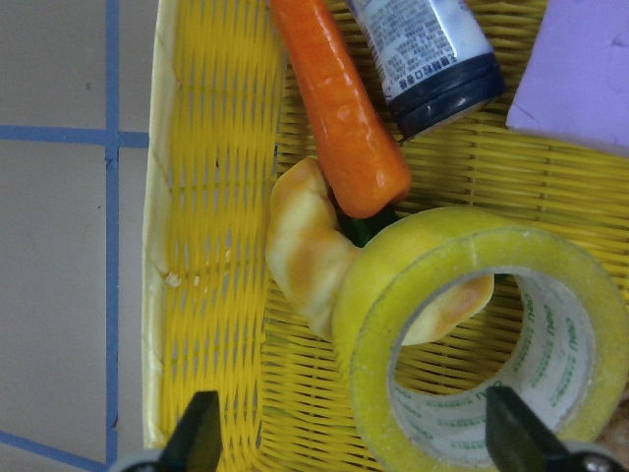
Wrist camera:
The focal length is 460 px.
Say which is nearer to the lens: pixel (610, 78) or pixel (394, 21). Pixel (610, 78).
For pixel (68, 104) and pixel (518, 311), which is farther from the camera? Pixel (68, 104).
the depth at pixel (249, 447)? 0.265 m.
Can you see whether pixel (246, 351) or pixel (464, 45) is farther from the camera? Pixel (246, 351).
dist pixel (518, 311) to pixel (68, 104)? 0.303 m.
